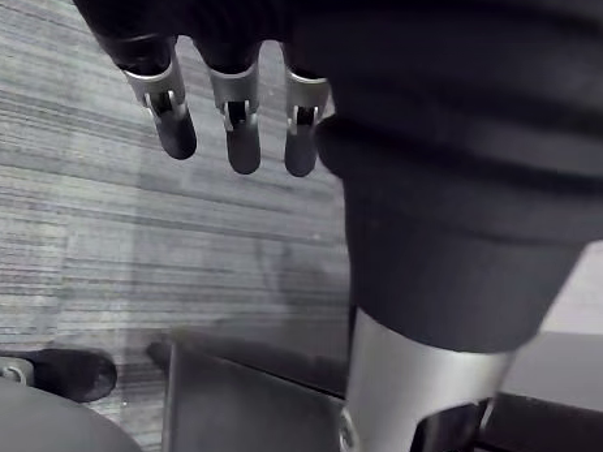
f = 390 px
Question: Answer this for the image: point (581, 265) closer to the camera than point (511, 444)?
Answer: No

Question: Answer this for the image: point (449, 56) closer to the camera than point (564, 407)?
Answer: Yes

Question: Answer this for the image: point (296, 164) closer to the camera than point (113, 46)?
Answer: No

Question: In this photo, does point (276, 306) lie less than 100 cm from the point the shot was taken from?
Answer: Yes

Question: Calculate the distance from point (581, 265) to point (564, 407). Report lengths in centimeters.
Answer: It comes to 48.5 cm.

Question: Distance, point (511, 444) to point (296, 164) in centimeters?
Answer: roughly 13.0 cm

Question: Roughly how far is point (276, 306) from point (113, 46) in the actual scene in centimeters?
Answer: My estimate is 63.0 cm.

